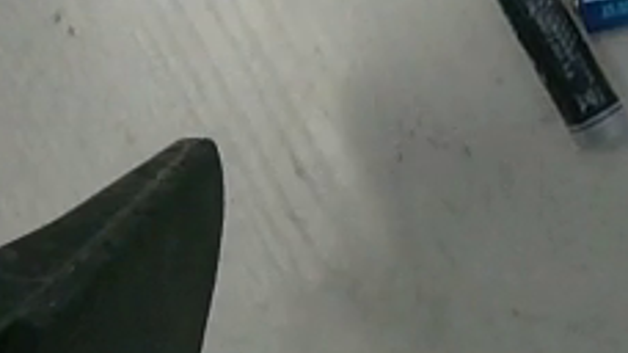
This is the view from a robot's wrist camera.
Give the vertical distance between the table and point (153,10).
approximately 0.000 m
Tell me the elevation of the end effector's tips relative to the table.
approximately 0.036 m
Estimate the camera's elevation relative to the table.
approximately 0.181 m
